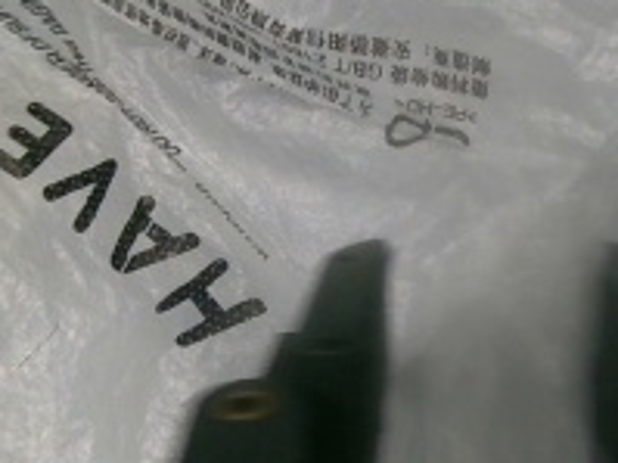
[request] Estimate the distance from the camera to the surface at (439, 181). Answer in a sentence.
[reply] The distance between the lens and the surface at (439, 181) is 13 centimetres.
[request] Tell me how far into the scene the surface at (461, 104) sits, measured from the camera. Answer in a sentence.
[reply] In camera coordinates, the surface at (461, 104) has a depth of 14 centimetres.
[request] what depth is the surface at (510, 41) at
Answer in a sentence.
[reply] Looking through the camera, the surface at (510, 41) is about 14 centimetres away.
